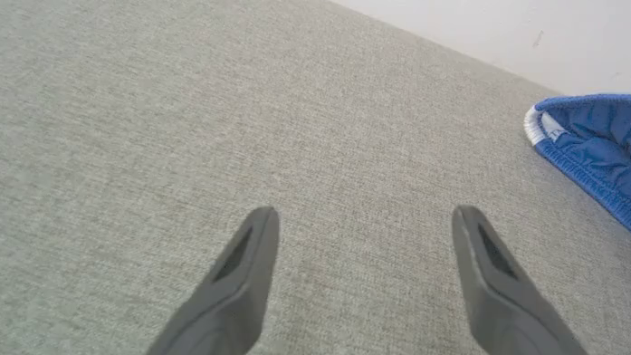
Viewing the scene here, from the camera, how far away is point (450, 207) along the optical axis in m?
0.196

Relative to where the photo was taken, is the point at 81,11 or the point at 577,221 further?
the point at 81,11

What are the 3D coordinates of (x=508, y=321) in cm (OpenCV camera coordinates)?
(3.1, 2.4, 7.1)

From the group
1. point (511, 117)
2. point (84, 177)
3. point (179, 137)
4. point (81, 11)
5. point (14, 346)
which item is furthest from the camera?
point (511, 117)

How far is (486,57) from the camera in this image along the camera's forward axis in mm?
502

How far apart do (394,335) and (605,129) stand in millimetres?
174

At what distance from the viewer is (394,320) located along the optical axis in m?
0.154

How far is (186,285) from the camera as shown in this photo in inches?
5.90

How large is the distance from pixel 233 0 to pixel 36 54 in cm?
12.9

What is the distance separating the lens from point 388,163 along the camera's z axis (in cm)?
20.8

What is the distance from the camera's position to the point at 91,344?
135 millimetres

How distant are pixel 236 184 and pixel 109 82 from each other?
79 millimetres

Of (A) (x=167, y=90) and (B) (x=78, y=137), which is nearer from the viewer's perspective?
(B) (x=78, y=137)

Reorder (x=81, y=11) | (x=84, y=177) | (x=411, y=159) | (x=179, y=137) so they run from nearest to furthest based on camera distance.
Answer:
(x=84, y=177) < (x=179, y=137) < (x=411, y=159) < (x=81, y=11)

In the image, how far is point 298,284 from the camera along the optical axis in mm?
156

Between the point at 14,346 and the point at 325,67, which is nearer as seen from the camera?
the point at 14,346

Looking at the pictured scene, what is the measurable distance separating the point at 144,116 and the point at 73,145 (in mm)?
29

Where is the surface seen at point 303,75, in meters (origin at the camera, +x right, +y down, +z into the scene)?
(-0.007, -0.055, 0.247)

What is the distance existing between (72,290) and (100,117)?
0.076 metres

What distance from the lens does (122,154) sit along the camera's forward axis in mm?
180

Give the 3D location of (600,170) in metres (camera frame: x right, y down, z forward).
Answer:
(0.158, -0.003, 0.230)

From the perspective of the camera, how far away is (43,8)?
9.38 inches

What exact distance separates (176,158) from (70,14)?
0.386 ft
